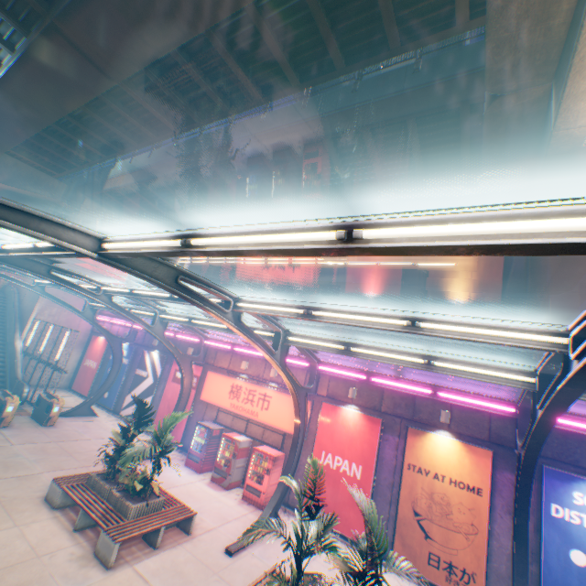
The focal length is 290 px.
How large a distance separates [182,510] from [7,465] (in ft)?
22.8

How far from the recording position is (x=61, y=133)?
17.0m

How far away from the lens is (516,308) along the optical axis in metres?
18.2

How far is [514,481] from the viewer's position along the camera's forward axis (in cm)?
920

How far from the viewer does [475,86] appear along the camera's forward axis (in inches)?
384

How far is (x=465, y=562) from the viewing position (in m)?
9.04

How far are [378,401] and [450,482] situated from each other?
3366mm

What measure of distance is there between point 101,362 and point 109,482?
1574 cm

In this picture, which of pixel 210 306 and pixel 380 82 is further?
pixel 380 82

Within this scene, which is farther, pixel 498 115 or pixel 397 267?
pixel 397 267

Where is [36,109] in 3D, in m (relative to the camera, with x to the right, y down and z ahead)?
(-11.37, -8.13, 12.98)

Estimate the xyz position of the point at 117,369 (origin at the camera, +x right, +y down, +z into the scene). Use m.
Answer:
(-11.66, 5.08, 19.48)

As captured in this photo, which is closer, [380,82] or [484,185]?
[484,185]

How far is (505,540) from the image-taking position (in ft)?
29.1

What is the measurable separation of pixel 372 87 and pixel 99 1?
374 inches

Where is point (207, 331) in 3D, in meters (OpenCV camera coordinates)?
(-5.29, 2.40, 18.09)

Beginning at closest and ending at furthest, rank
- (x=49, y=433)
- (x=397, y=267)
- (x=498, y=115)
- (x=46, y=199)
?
(x=498, y=115) < (x=49, y=433) < (x=397, y=267) < (x=46, y=199)

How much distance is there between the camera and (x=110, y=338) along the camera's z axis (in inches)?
747

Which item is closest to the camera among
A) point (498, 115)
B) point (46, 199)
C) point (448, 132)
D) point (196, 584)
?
point (196, 584)

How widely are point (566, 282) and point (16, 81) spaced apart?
26.5 meters

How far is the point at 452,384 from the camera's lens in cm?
1088

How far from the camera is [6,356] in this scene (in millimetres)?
19953

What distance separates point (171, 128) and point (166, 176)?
484 centimetres
